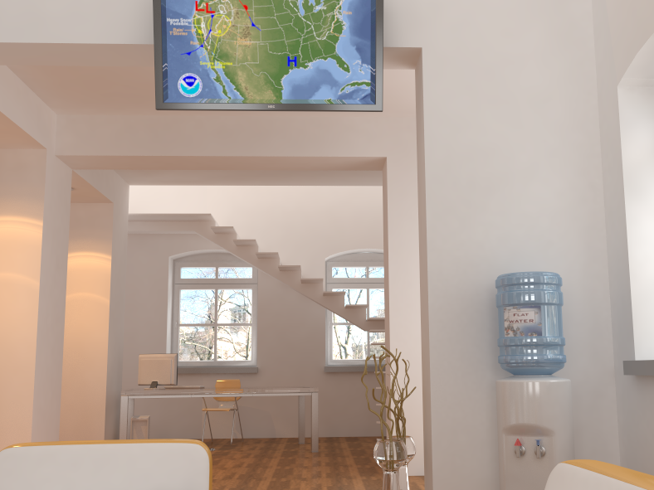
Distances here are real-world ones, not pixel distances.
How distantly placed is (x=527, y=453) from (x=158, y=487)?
1.96m

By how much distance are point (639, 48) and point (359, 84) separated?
1615 mm

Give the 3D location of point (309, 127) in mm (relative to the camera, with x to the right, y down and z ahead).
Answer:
(-163, -1140, 7154)

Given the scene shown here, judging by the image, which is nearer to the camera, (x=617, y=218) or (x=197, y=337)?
(x=617, y=218)

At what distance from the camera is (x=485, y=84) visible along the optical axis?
4663 millimetres

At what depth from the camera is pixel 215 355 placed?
11012 mm

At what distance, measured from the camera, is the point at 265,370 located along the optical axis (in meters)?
10.7

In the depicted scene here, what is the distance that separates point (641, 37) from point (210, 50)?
2.49 meters

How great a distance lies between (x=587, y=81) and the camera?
4.67m

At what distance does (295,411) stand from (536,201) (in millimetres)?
6817

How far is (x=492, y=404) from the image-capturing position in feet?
14.2

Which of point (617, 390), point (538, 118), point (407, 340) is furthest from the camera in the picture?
point (407, 340)

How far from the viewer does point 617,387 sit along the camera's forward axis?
14.2 feet

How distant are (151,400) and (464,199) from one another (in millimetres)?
7336

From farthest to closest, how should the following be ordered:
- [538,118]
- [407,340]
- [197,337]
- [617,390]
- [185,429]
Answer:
[197,337] > [185,429] > [407,340] > [538,118] > [617,390]

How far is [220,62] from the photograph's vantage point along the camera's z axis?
14.8 ft

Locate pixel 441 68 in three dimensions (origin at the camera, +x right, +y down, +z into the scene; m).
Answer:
(0.73, -1.12, 4.68)

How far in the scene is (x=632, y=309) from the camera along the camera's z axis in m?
4.12

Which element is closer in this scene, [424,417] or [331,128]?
[424,417]

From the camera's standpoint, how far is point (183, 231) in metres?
10.4

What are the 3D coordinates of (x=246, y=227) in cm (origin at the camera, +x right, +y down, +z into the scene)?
(-119, -26, 1100)

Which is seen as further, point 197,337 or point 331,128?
point 197,337

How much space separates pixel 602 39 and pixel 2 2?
376 centimetres
